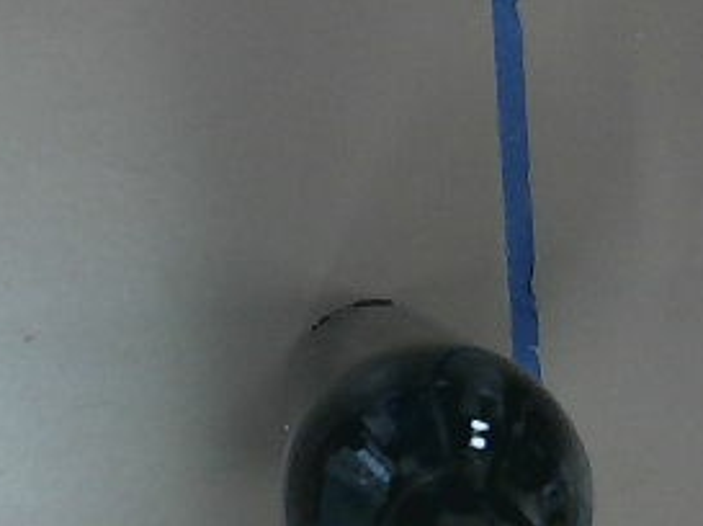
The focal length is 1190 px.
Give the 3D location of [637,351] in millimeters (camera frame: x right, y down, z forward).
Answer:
(102, 32, 432)

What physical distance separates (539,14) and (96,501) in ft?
0.76

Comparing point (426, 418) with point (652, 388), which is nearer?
point (426, 418)

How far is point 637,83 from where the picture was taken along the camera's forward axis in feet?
1.40

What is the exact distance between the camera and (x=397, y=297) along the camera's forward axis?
0.42m

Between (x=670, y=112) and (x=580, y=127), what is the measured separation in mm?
32

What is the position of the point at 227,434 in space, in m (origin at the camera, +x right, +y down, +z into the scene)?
(-0.044, 0.061, 0.422)

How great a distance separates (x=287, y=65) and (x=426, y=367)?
17.3 cm

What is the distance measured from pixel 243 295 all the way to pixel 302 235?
0.03 m

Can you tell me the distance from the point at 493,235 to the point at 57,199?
15.2cm

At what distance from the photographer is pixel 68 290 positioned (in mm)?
414

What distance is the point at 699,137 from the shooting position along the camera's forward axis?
0.43 metres

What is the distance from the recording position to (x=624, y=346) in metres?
0.43

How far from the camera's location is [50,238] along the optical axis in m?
0.41

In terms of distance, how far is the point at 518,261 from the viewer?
0.43 meters

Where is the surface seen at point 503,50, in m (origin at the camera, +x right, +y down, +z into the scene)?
(0.052, -0.072, 0.421)

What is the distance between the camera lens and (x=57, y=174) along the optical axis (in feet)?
1.35

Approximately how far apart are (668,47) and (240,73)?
0.484ft

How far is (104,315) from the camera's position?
41.5 centimetres

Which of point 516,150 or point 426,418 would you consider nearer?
point 426,418
